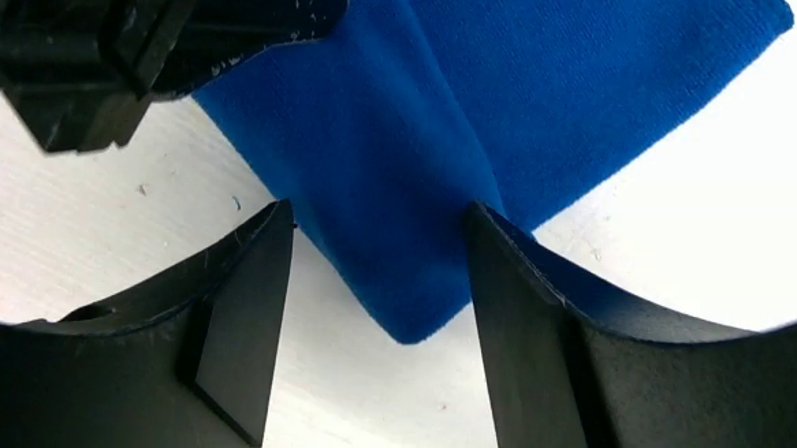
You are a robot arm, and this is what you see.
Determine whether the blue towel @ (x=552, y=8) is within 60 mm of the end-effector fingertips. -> no
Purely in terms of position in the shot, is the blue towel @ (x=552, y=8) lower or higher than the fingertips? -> higher
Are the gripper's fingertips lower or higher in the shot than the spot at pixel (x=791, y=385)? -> higher
